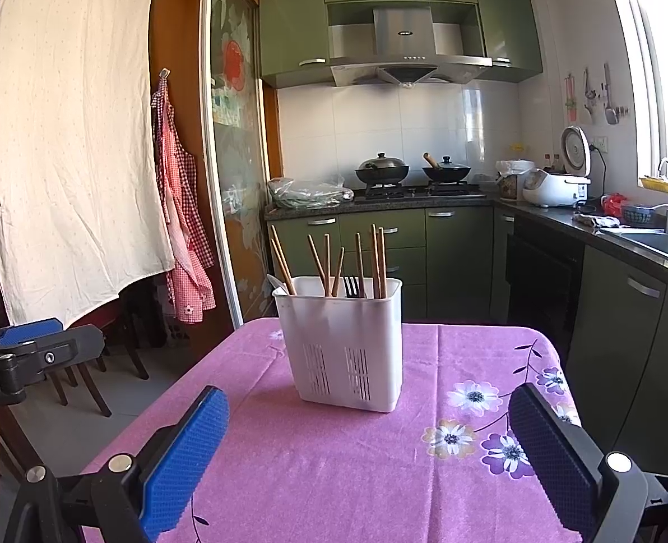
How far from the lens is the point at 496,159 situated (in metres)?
2.18

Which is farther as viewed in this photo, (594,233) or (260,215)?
(260,215)

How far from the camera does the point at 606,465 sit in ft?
0.17

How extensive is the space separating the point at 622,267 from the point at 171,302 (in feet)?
5.26

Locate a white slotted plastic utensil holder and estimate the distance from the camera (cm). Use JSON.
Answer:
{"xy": [340, 343], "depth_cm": 38.4}

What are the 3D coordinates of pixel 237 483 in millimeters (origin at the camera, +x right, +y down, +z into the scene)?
(-109, 224, 310)

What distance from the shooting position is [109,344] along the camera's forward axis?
2237 millimetres

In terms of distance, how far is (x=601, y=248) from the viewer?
0.81m

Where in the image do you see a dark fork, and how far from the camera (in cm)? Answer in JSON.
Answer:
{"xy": [351, 287], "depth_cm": 42.2}

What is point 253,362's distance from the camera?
1.829ft

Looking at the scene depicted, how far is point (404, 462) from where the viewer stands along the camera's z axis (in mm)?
318

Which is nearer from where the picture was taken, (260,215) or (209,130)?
(209,130)

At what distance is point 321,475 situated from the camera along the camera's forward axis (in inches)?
12.47

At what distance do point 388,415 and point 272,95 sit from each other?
2256mm

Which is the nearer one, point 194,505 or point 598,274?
point 194,505

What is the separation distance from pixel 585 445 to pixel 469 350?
47.7cm

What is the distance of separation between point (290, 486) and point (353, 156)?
2.21 m

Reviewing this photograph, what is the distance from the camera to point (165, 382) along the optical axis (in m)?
1.77

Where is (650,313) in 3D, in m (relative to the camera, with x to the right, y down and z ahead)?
(0.793, 0.091, 0.593)
